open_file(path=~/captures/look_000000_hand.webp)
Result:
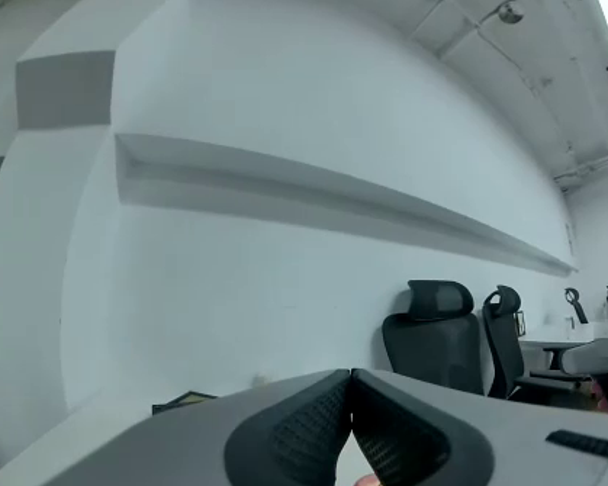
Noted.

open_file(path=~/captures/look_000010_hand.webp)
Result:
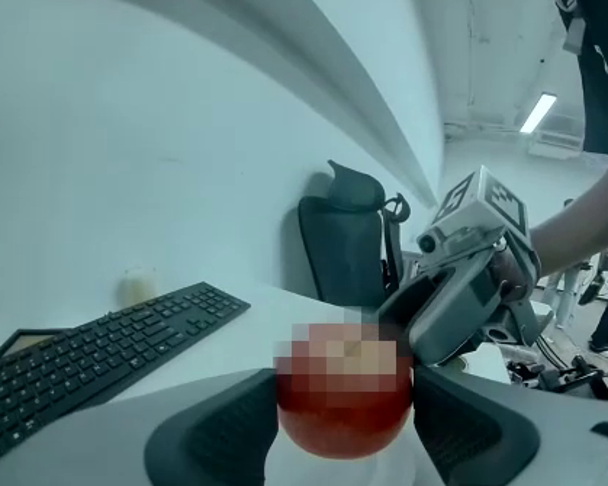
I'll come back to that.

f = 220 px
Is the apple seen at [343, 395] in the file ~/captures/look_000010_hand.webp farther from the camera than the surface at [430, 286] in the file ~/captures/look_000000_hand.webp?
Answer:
nope
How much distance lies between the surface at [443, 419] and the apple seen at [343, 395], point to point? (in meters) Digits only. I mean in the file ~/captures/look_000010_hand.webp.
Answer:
0.039
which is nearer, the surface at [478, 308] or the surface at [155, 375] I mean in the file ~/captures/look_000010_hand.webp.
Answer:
surface at [478, 308]
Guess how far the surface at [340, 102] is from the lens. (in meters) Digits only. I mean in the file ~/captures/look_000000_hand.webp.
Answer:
0.818
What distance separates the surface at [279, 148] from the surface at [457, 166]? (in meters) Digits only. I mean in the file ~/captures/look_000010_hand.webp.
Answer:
4.152
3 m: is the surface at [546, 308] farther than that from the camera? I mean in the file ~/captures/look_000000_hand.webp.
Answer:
nope
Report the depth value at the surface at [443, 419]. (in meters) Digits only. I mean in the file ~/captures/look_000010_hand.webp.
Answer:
0.051
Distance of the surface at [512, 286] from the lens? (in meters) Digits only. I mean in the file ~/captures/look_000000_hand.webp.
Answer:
1.193
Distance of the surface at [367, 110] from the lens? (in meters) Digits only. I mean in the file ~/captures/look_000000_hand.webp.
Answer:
0.857
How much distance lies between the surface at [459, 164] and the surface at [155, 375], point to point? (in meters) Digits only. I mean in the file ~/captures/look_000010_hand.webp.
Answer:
4.660
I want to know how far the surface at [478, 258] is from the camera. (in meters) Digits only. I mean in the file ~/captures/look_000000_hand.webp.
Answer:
1.098
